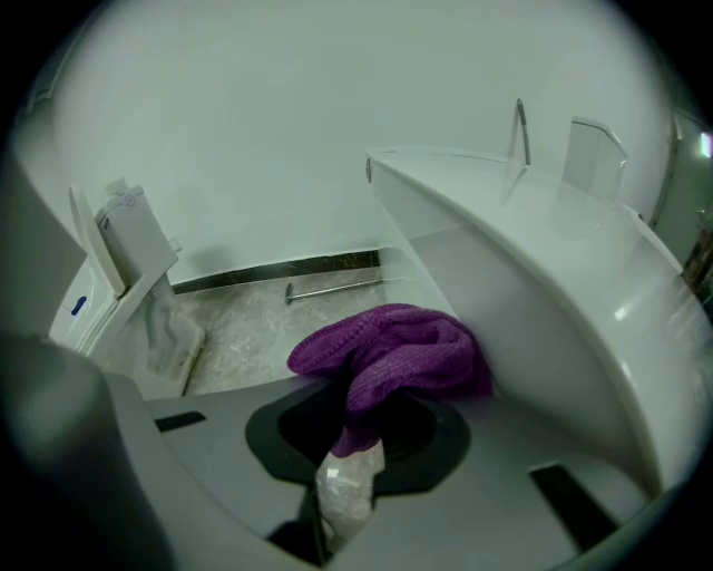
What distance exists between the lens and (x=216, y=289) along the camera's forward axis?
90.9 cm

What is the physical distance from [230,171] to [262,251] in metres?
0.41

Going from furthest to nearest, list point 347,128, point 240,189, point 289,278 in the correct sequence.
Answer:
point 289,278 > point 240,189 > point 347,128

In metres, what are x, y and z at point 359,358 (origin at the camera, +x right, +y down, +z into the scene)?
(0.000, 0.045, 0.099)

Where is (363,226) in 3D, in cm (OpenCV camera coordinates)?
(2.1, -26.1, 73.0)

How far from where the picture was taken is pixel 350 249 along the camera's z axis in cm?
80.5

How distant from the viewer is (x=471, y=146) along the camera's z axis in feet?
1.57

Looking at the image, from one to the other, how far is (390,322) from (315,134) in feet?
2.31

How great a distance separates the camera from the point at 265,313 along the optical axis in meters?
0.71

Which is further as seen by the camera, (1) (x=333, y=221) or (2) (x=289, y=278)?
(2) (x=289, y=278)

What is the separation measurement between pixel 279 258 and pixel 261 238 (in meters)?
0.14

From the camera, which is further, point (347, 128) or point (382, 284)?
point (382, 284)

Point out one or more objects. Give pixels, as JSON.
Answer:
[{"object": "purple cloth", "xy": [393, 348]}]

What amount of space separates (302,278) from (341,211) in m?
0.41

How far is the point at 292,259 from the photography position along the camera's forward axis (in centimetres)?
82.5

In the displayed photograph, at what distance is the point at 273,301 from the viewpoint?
0.77 metres

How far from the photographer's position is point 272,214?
0.67 metres

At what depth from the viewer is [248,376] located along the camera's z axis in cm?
49.4
